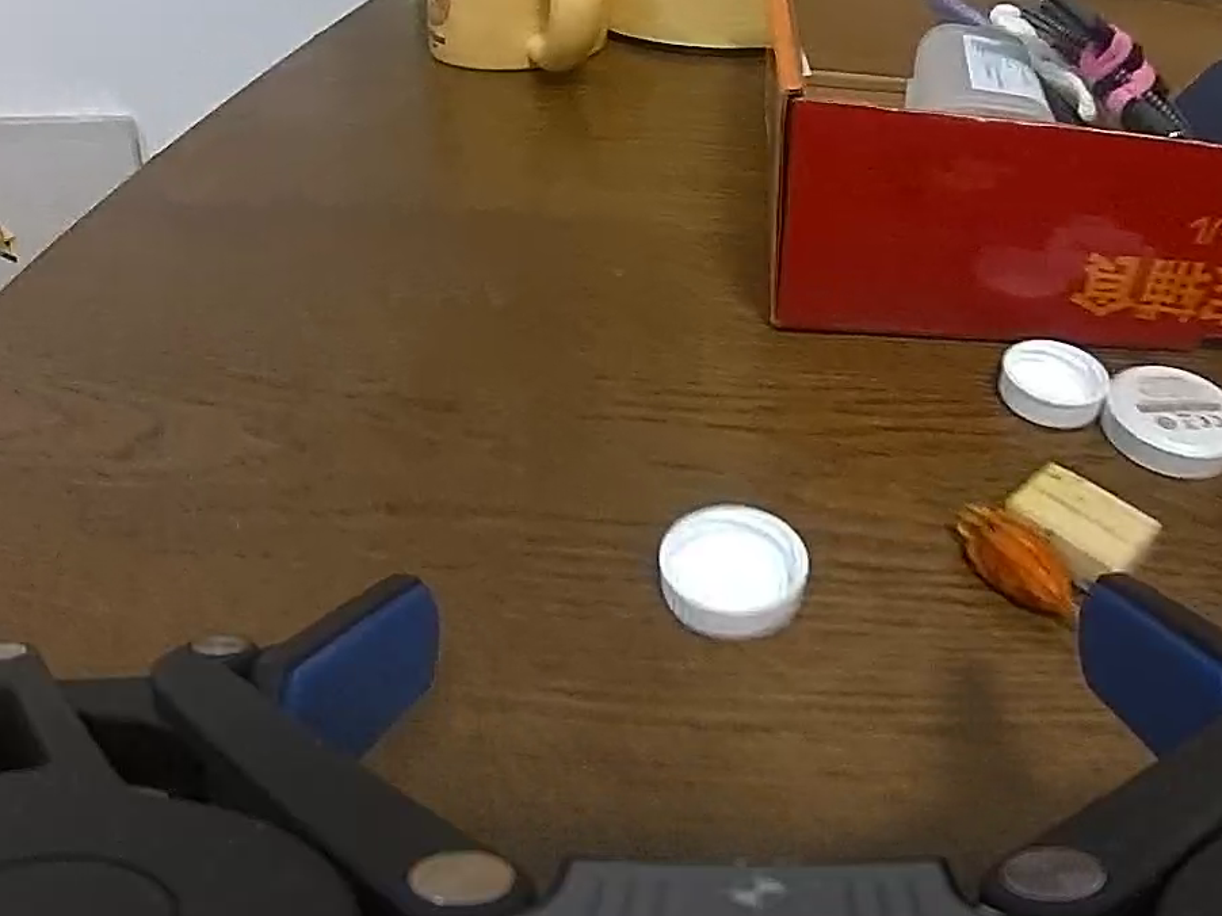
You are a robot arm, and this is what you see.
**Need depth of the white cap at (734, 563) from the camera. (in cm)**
20.1 centimeters.

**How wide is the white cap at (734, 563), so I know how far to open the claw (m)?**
0.030 meters.

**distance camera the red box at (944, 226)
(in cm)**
27.0 centimeters.

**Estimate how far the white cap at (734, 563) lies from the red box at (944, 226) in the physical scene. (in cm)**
11.6 centimeters.

